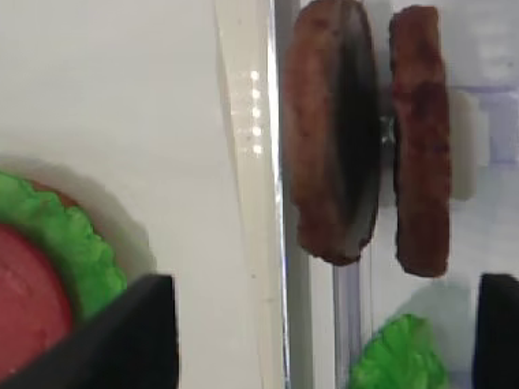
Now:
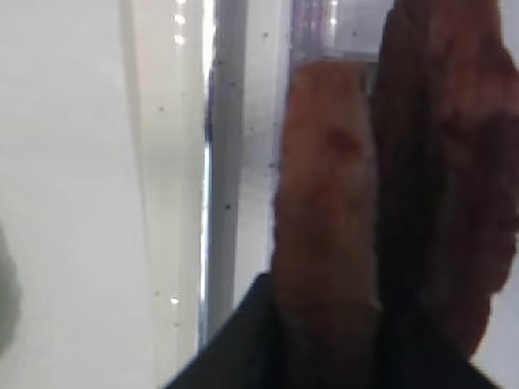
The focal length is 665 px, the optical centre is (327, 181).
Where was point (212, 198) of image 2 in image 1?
[287, 201]
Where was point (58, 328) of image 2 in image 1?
[185, 307]
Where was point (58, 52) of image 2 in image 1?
[179, 106]
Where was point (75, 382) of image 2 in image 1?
[199, 350]
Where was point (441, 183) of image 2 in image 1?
[397, 130]
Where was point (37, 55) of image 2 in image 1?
[166, 110]
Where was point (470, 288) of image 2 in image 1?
[425, 197]
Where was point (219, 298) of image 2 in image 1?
[298, 279]
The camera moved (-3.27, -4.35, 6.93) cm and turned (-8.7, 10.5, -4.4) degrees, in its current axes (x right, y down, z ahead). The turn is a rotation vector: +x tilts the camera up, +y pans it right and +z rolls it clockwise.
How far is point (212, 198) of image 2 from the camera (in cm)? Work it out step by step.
In image 1: (287, 201)
Lens distortion: small
Corrected for the turn = (287, 201) rotated by (8.7, -10.5, 4.4) degrees = (164, 90)
Disparity in y = 90 - 198 = -108 px
Pixels from centre = 90 - 181 = -91 px
Depth = (focal length * move down - pixels from centre * move ahead) / disparity = (665 * (-4.35) - (-91) * 6.93) / (-108) = (-2892.75 - (-630.63)) / (-108) = -2262.12 / (-108) = 20.9 cm
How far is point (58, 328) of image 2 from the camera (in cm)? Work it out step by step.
In image 1: (185, 307)
Lens distortion: small
Corrected for the turn = (185, 307) rotated by (8.7, -10.5, 4.4) degrees = (48, 192)
Disparity in y = 192 - 328 = -136 px
Pixels from centre = 192 - 181 = 11 px
Depth = (focal length * move down - pixels from centre * move ahead) / disparity = (665 * (-4.35) - 11 * 6.93) / (-136) = (-2892.75 - 76.23) / (-136) = -2968.98 / (-136) = 21.8 cm
